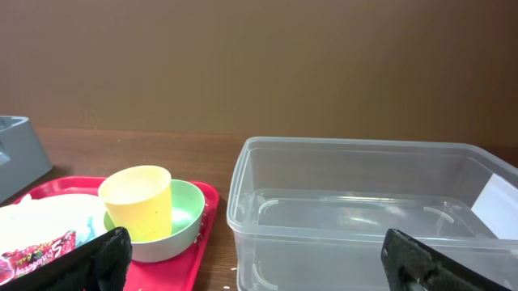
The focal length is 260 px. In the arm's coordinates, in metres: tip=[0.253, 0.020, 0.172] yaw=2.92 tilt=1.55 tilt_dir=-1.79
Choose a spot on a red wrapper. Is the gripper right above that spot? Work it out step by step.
Red wrapper: at (20, 262)
Spot straight below the gripper: below the picture
Error right in the picture ≈ -0.246 m
Error up in the picture ≈ 0.119 m
Picture right, in the arm's axes = (cos(yaw), sin(yaw)) = (cos(2.92), sin(2.92)) = (-0.976, 0.220)
Picture up, in the arm's axes = (-sin(yaw), cos(yaw)) = (-0.220, -0.976)
Move = error right × picture right + error up × picture up = -0.246 × (-0.976, 0.220) + 0.119 × (-0.220, -0.976) = (0.214, -0.170) m
Goal = tip + move = (0.253, 0.020) + (0.214, -0.170) = (0.467, -0.150) m
Distance to move = √(0.214² + (-0.170)²) = 0.273 m
Lined up (within 0.02 m)? 0.273 ≥ 0.02, so no
